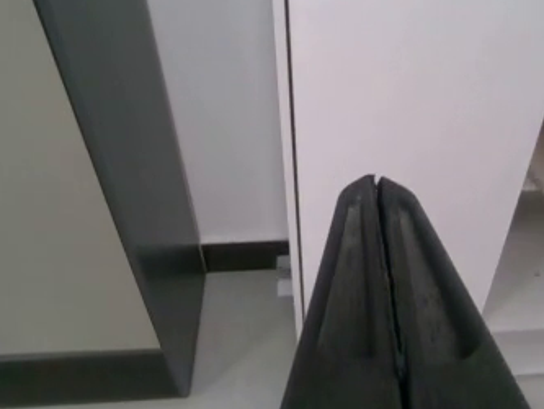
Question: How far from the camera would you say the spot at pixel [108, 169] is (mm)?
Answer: It's roughly 569 mm from the lens.

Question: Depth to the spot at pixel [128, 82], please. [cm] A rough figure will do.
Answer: Roughly 65 cm from the viewpoint.

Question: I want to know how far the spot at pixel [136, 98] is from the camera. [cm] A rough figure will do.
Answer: It's 67 cm away.

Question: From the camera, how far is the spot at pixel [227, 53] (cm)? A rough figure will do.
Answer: 79 cm or so.

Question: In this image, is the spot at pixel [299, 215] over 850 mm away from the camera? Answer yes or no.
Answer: No.

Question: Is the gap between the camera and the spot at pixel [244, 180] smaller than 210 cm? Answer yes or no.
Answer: Yes.

